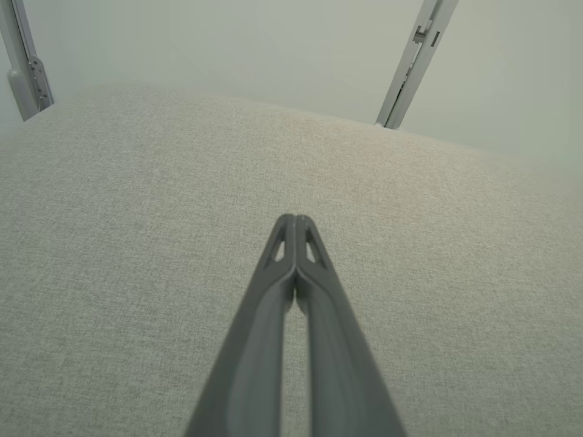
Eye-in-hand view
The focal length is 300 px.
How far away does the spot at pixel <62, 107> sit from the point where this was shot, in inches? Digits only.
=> 15
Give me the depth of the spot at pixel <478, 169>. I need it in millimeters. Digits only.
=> 453
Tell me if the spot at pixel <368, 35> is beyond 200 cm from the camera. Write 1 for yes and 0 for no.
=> 0
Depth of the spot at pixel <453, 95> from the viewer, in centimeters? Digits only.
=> 81
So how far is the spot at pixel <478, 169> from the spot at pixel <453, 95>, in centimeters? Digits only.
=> 47
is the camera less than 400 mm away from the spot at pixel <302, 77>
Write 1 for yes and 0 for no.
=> 0
